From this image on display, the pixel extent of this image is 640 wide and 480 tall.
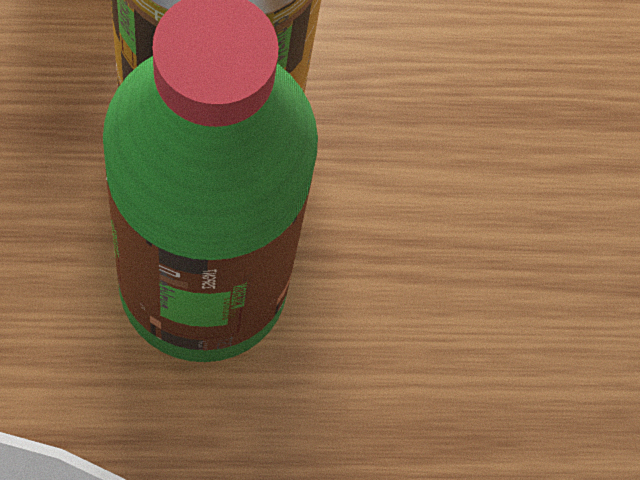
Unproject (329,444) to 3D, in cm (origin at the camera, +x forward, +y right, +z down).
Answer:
(52.1, 0.3, 6.8)

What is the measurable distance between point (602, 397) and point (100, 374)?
0.172 metres

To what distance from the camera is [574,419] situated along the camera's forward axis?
20.91 inches

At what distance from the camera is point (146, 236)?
42.6cm

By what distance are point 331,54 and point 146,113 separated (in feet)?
0.609

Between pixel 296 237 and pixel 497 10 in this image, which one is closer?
pixel 296 237

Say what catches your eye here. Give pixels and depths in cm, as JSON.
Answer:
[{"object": "bottle", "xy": [208, 181], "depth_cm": 39.7}]

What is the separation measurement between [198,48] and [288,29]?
0.305 ft

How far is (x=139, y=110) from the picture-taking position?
399mm

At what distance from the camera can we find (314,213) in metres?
0.549

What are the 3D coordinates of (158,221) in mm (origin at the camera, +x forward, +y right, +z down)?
(411, -43, -5)

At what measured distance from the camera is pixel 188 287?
1.483ft

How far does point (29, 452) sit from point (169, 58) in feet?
0.503

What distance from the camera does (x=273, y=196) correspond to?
0.410m

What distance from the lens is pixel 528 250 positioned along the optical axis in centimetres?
55.1

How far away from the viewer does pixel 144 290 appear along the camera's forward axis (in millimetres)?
474

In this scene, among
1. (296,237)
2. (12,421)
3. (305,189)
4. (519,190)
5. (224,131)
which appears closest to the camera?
(224,131)

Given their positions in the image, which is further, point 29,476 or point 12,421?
point 12,421
